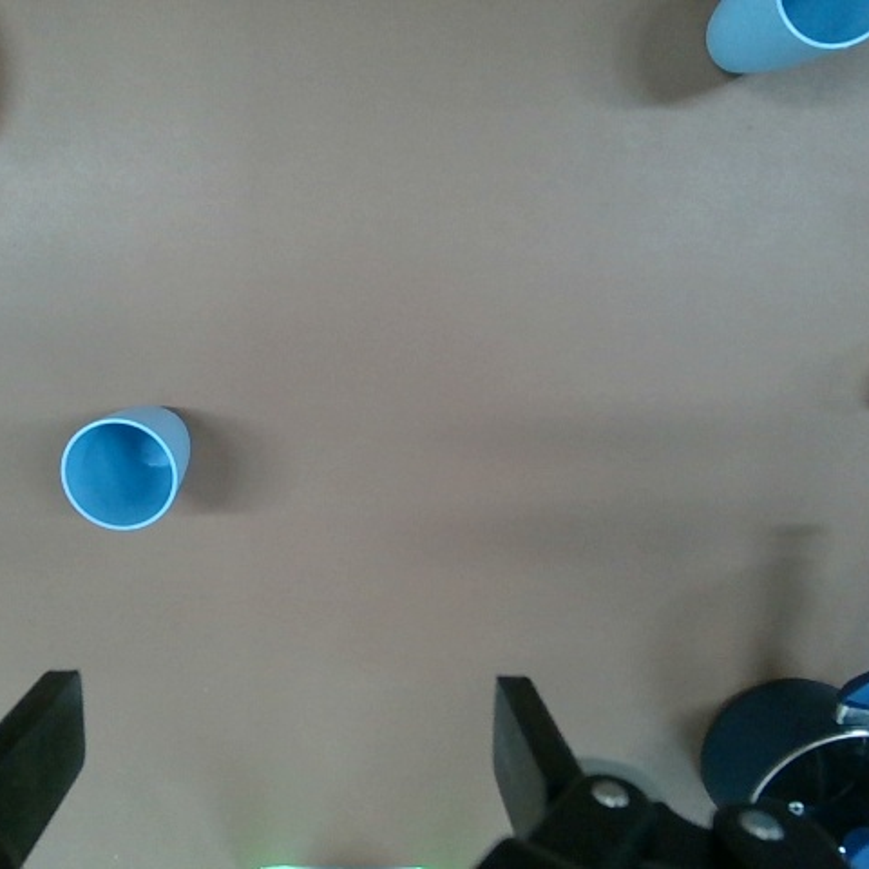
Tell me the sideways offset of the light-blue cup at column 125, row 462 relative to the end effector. Left 15.6 centimetres
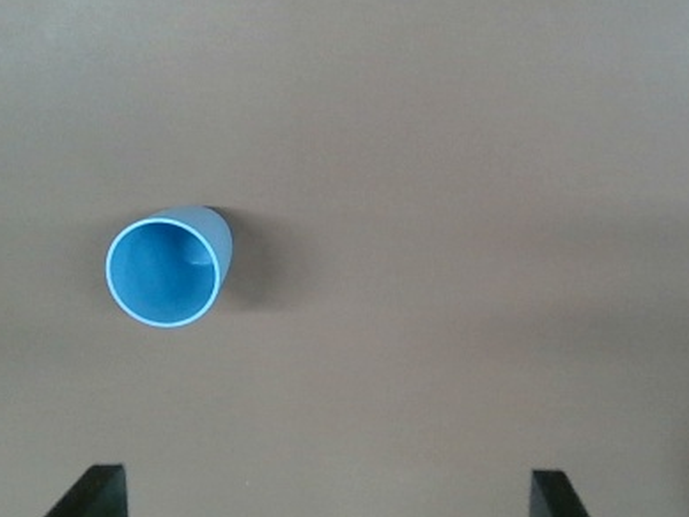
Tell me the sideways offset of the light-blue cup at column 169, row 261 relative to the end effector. Left 15.6 centimetres
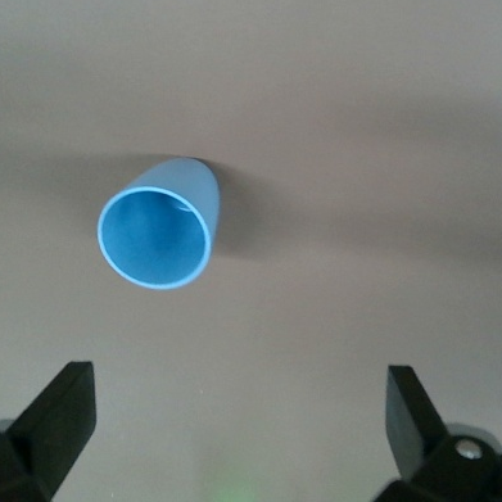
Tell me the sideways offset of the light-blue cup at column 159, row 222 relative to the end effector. Left 8.5 centimetres
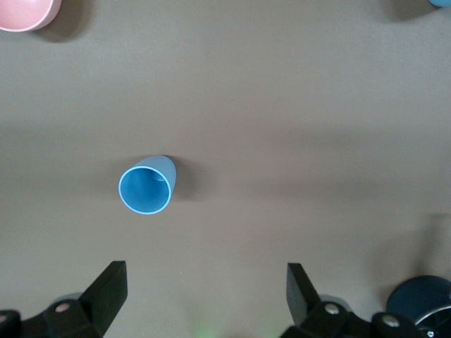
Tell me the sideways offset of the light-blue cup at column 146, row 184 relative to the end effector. Left 12.8 centimetres
